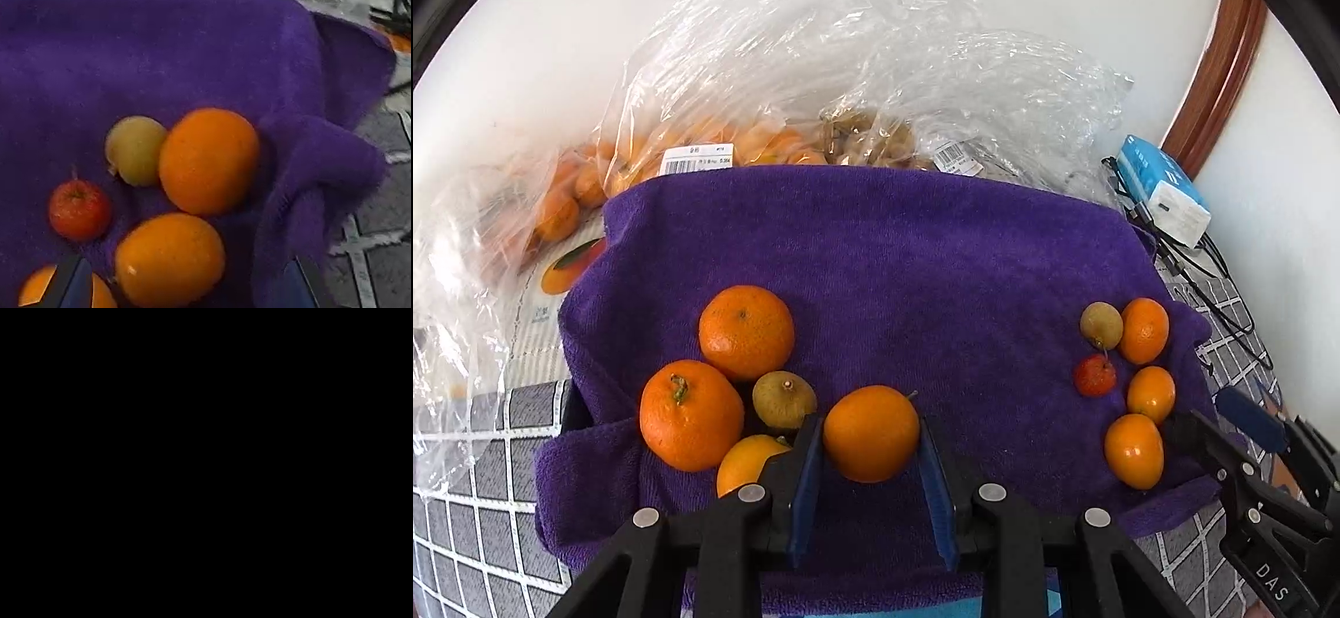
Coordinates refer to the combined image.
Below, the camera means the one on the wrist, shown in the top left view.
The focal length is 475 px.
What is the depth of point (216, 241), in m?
0.152
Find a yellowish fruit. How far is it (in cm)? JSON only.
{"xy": [134, 150], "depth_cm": 17.8}
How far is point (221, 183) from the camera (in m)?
0.161
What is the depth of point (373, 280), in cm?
16.4
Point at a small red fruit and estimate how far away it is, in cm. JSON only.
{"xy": [80, 209], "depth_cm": 16.6}
